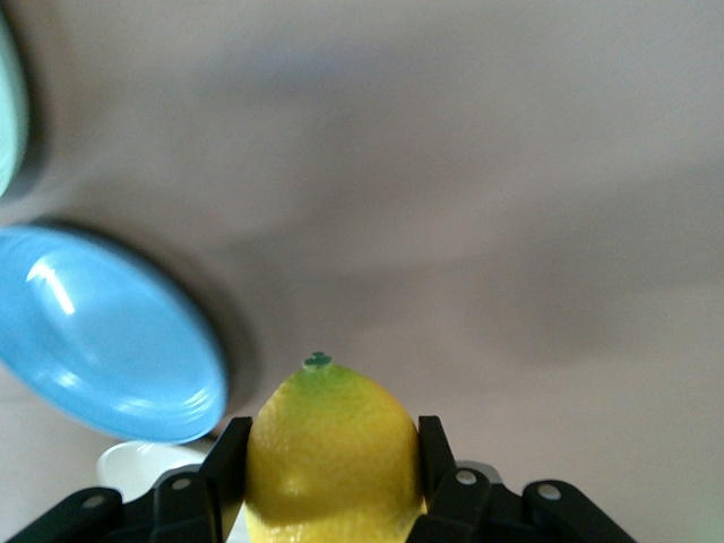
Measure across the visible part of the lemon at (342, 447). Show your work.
True span ≈ 5.2 cm
Edges: (248, 447), (417, 447)
Apparent span = 417 - 248 = 169 px
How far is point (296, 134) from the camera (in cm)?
20.6
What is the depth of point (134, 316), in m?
0.29
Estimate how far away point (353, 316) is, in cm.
26.2
